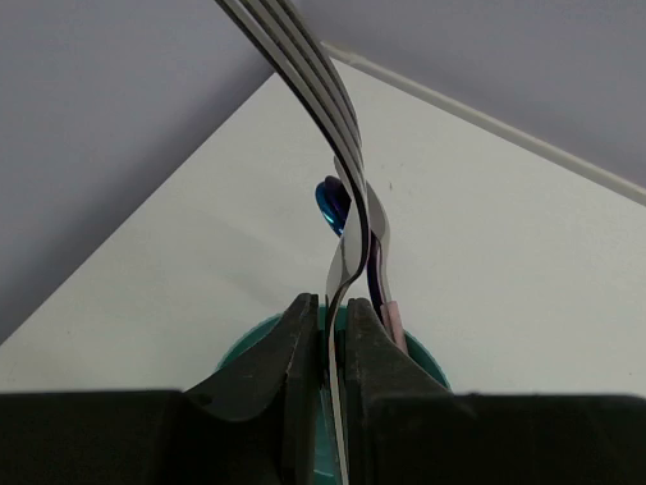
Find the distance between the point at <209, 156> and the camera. 19.5 inches
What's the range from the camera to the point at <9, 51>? 12.6 inches
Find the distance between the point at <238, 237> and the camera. 17.6 inches
